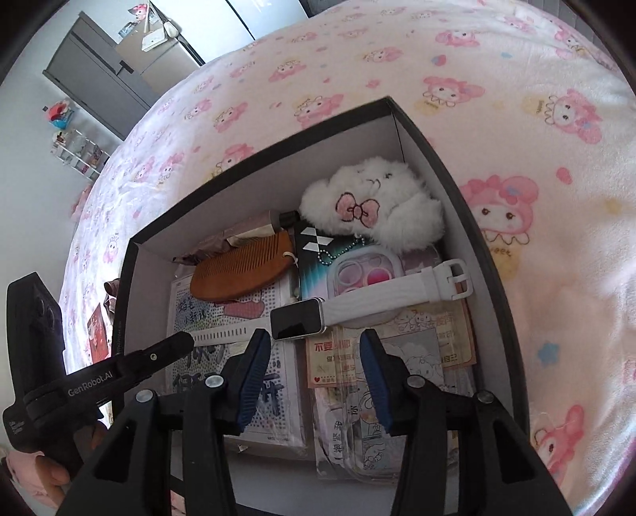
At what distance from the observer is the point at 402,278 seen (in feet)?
0.410

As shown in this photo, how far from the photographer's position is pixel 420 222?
121 mm

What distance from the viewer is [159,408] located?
0.063 meters

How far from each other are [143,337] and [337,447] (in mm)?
219

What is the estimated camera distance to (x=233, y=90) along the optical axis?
16.95 inches

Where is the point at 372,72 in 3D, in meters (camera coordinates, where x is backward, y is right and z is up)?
(-0.291, 0.094, 0.322)

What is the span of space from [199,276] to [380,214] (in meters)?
0.186

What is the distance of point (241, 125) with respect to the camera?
0.366 m

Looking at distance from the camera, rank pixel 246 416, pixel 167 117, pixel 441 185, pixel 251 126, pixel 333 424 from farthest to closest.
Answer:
pixel 167 117 > pixel 251 126 > pixel 333 424 > pixel 441 185 > pixel 246 416

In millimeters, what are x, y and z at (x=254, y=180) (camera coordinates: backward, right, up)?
(-181, -47, 73)

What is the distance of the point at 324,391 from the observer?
0.144 metres

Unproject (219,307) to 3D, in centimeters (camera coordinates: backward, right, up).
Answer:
(-21.1, -8.7, -3.3)

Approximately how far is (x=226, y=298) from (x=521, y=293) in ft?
0.774

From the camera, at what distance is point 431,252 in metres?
0.138

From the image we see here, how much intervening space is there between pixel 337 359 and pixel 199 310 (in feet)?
0.504

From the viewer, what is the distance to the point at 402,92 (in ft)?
0.823

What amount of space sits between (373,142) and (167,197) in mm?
380

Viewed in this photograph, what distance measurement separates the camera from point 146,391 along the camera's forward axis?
6.6cm

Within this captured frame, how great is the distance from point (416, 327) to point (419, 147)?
0.104 meters

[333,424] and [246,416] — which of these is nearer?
[246,416]

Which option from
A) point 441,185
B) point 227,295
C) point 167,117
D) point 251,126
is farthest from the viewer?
point 167,117

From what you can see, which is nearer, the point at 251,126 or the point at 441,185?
the point at 441,185

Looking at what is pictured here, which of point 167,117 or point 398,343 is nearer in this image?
point 398,343
